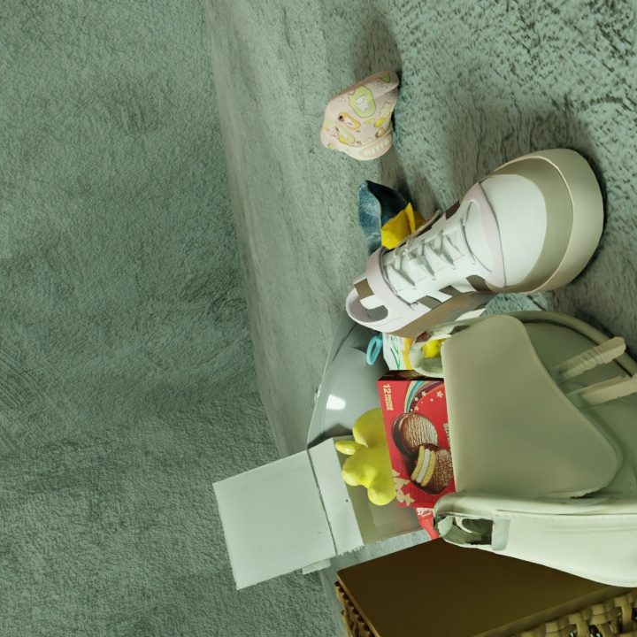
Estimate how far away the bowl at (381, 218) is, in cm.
103.8
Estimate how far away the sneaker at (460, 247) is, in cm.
69.0
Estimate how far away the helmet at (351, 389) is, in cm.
126.7
